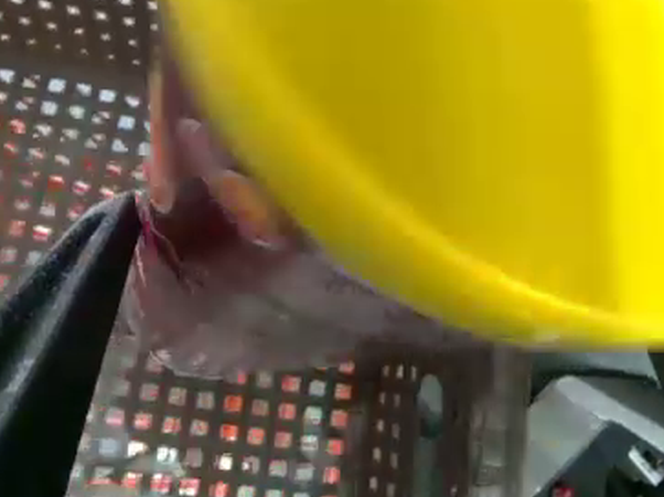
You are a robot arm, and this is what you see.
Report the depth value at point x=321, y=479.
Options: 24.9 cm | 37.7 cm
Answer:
24.9 cm
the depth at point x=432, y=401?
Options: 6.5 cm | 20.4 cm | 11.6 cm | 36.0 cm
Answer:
20.4 cm
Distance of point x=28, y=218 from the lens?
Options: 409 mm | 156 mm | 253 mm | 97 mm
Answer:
253 mm
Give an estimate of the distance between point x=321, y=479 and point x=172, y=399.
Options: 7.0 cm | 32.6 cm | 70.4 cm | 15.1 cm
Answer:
7.0 cm
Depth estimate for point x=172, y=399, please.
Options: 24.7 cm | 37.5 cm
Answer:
24.7 cm
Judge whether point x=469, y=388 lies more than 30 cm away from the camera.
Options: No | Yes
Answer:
No
